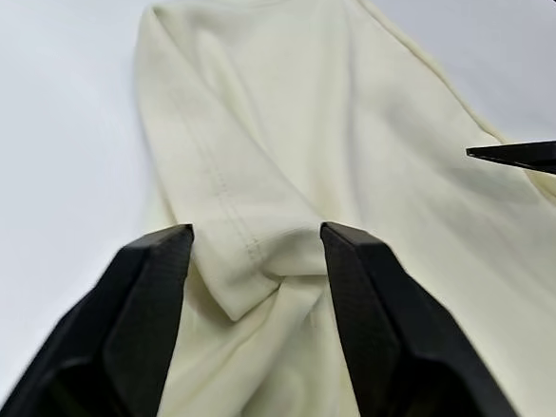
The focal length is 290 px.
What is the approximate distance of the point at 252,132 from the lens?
0.498 ft

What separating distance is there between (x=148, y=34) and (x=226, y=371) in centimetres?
15.8

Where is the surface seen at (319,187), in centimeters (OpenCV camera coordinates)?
(2.1, -1.0, 14.6)

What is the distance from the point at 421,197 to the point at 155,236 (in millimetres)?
159

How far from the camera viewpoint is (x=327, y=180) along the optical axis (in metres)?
0.150

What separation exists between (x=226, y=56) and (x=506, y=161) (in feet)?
0.526

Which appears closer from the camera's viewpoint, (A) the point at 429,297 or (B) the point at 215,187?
(A) the point at 429,297

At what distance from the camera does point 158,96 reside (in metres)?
0.133

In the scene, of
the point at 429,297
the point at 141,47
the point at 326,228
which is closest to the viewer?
the point at 429,297

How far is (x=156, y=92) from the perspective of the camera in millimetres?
134

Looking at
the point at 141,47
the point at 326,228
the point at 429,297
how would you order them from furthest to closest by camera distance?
the point at 141,47, the point at 326,228, the point at 429,297

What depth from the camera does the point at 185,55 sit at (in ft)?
0.509

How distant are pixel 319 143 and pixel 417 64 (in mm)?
143

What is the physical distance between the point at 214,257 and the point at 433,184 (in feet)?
0.504

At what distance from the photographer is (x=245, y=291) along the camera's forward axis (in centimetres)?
9.9

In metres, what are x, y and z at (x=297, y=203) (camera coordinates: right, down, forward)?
(0.007, -0.002, 0.109)

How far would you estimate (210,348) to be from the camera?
3.68 inches

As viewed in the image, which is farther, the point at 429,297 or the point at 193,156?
the point at 193,156

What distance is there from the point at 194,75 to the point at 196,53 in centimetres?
2.9

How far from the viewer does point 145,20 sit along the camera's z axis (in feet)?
0.515

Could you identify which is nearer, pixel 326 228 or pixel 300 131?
pixel 326 228

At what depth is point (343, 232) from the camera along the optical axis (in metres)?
0.084

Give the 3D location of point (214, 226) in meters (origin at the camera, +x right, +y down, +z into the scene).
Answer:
(-0.023, 0.006, 0.101)
